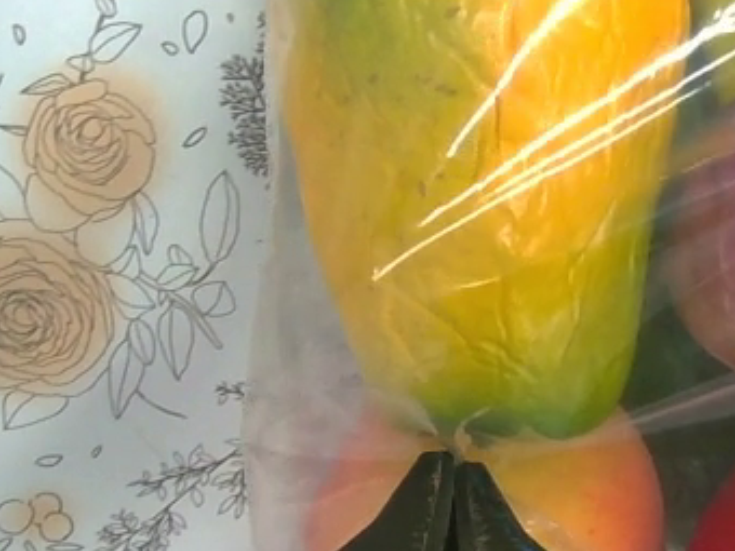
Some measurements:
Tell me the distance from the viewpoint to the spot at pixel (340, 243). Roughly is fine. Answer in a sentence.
The spot at pixel (340, 243) has a depth from the camera of 13 centimetres.
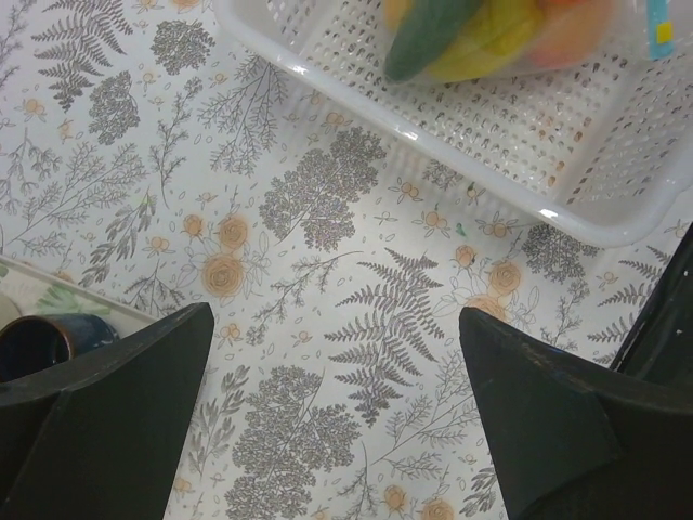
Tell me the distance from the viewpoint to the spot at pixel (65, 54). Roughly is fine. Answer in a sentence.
The spot at pixel (65, 54) has a depth from the camera of 42 centimetres.
